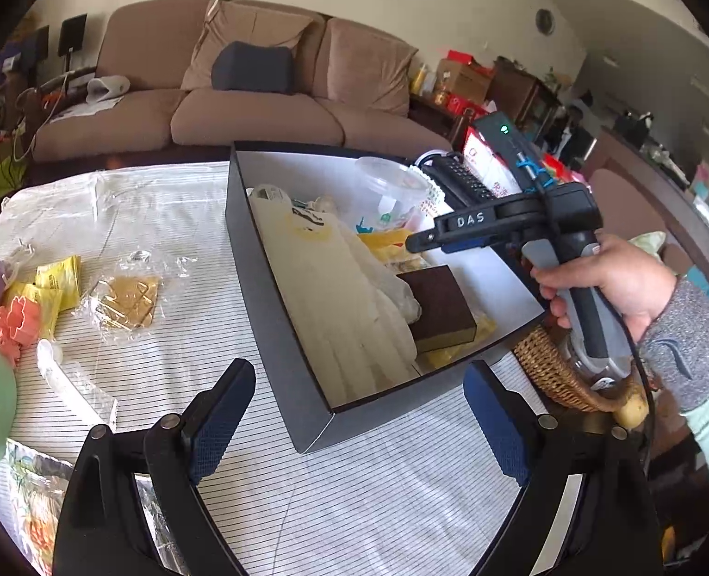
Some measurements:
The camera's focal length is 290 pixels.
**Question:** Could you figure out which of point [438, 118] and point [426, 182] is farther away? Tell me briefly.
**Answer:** Looks like point [438, 118].

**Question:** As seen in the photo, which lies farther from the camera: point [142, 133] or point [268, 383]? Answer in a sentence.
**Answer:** Point [142, 133] is the more distant one.

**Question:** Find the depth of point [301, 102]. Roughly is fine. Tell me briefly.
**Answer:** Depth: 99 cm.

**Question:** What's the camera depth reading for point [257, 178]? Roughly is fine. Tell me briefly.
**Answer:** Depth: 35 cm.

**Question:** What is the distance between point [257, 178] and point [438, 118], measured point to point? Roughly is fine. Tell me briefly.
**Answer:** About 137 cm, straight-line.

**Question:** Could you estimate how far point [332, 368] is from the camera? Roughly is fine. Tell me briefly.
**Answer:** Roughly 19 cm.

